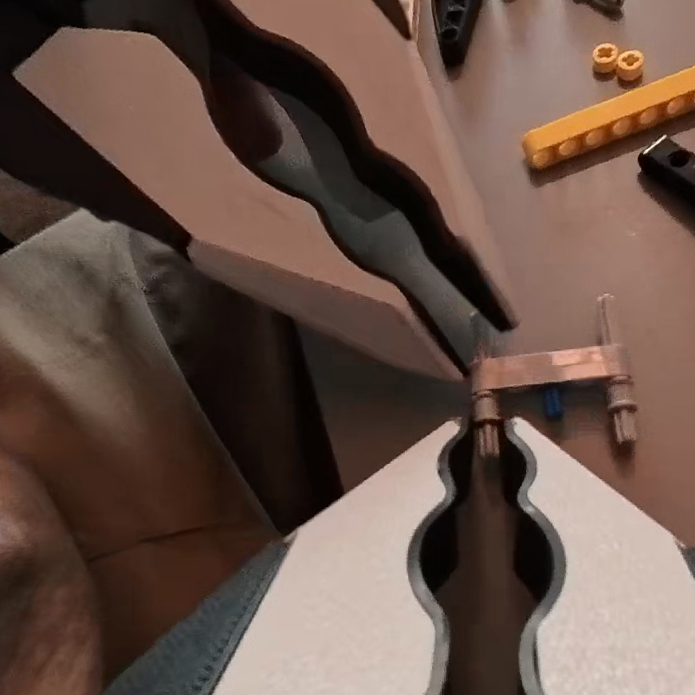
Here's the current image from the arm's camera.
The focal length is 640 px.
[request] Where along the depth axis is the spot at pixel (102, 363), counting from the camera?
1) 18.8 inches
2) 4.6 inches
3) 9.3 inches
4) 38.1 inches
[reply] 3) 9.3 inches
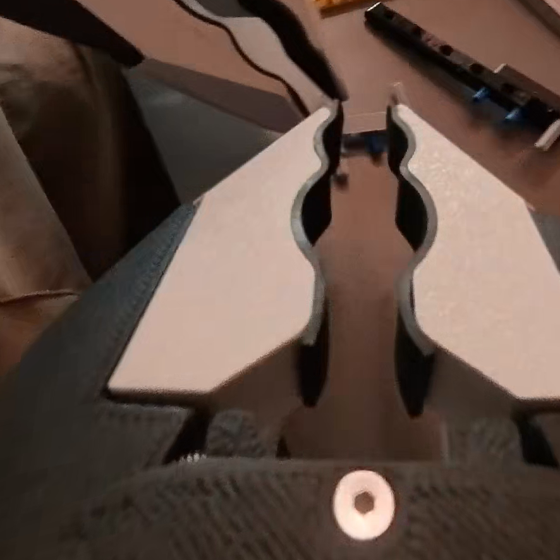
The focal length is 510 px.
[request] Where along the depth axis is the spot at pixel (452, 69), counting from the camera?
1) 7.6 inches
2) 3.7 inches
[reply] 1) 7.6 inches
